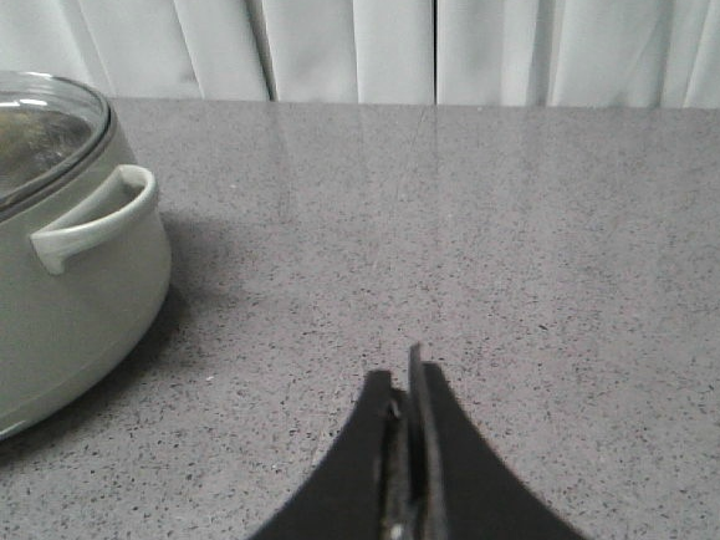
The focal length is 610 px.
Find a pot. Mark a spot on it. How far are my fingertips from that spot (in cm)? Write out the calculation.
Where the fingertips would meet: pixel (409, 415), depth ≈ 11.7 cm
Pot: pixel (83, 245), depth ≈ 29.6 cm
Ahead = object depth - fingertip depth = 29.6 - 11.7 = 17.9 cm
Right of the fingertips ≈ -15.2 cm
Down from the fingertips ≈ -3.3 cm
Distance = √(ahead² + right² + down²) = √(17.9² + (-15.2)² + (-3.3)²) = 23.7 cm
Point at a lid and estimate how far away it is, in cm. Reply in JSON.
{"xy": [59, 105], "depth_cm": 41.4}
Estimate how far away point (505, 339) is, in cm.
39.1
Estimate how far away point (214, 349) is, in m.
0.397
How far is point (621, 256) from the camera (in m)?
0.456
